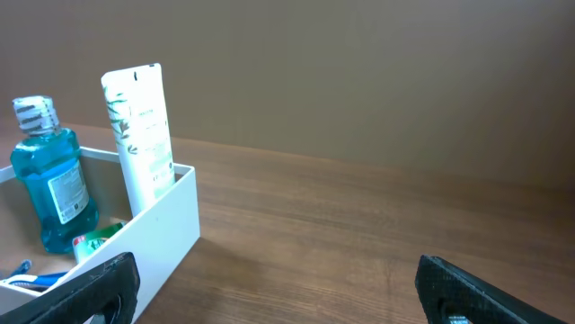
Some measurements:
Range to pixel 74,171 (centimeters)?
About 33 centimeters from the camera.

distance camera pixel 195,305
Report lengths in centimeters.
About 29 centimeters.

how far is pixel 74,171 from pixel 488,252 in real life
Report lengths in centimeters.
That's roughly 52 centimeters.

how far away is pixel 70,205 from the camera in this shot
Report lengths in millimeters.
Depth: 326 millimeters.

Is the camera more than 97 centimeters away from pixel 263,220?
no

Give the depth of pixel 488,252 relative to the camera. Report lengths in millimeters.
Somewhere near 384 millimeters.

